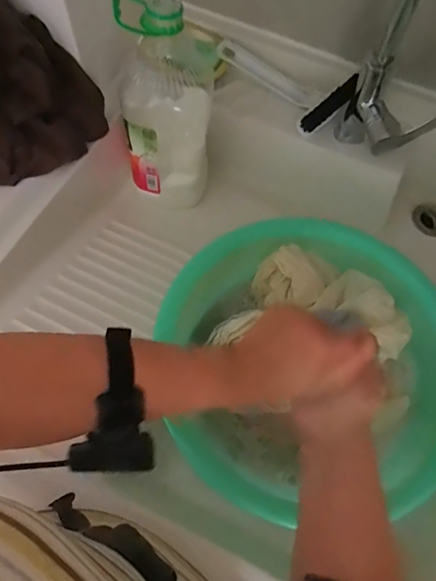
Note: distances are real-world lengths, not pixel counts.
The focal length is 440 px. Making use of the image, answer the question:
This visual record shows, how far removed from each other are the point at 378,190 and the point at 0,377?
56.0cm

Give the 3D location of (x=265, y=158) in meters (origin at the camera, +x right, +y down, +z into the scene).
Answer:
(0.071, -0.198, 0.656)

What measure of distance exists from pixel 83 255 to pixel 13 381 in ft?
1.105

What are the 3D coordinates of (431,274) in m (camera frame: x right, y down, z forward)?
(0.363, -0.026, 0.743)

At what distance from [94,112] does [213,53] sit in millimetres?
199

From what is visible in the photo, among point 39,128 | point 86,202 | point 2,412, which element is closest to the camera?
point 2,412

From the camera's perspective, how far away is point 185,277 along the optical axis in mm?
521

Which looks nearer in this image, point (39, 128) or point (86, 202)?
point (39, 128)

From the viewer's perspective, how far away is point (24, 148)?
542 mm

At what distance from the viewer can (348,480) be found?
1.090 ft

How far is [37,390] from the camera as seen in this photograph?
12.16 inches

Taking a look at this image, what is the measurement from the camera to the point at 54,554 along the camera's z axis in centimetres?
21.8

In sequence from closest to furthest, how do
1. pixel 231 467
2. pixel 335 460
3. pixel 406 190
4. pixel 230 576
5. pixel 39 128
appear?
pixel 335 460 < pixel 230 576 < pixel 231 467 < pixel 39 128 < pixel 406 190

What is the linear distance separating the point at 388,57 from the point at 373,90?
0.043 meters

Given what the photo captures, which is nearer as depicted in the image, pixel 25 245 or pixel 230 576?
pixel 230 576

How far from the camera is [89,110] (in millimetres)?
587

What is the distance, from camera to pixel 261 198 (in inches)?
26.32

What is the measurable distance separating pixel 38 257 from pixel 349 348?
413mm

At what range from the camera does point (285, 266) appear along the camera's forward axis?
1.837 feet

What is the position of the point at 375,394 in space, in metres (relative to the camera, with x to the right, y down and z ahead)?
(0.136, 0.090, 0.378)

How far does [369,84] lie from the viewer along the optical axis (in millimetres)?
555

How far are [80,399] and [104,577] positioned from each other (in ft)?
0.405
